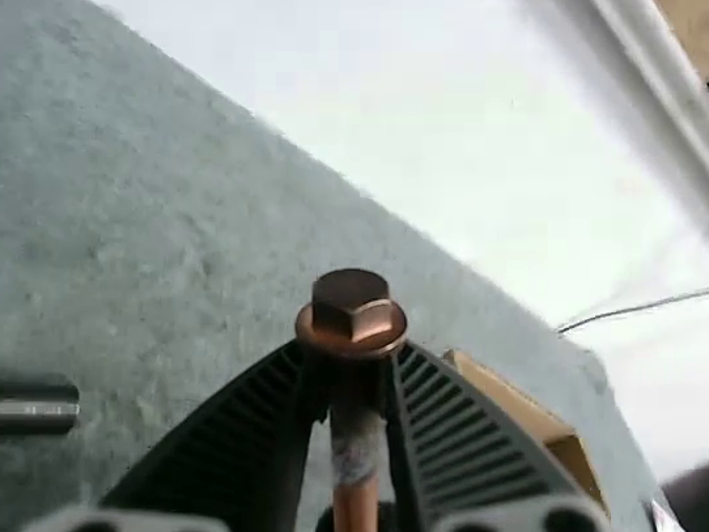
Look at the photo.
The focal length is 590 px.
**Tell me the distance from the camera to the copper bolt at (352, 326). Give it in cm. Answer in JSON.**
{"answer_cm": 11.1}

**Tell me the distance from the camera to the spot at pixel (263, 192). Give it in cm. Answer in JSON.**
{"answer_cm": 41.6}

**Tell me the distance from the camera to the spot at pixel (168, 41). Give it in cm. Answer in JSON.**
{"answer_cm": 41.8}

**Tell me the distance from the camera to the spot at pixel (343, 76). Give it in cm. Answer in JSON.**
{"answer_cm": 45.9}

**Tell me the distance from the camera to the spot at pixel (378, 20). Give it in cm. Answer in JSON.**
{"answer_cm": 43.4}

